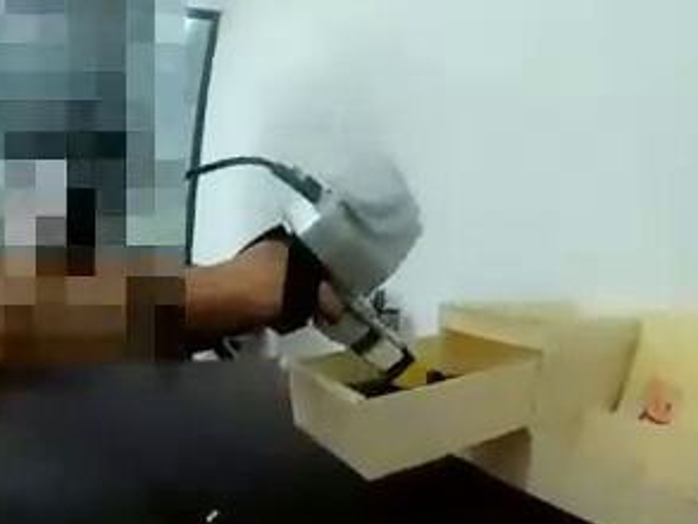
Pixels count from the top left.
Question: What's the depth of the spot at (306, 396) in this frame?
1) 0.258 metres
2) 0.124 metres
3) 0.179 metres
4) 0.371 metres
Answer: 4

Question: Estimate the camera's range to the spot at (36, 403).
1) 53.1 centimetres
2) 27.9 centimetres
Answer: 1

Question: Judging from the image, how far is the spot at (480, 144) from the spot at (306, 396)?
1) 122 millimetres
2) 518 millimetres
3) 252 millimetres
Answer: 2

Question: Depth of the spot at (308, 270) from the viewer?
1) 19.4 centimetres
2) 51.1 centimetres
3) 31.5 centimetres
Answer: 3

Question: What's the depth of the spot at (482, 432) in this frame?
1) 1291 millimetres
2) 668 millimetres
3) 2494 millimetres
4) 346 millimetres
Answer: 4

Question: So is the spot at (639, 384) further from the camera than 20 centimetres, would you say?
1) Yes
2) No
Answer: 1

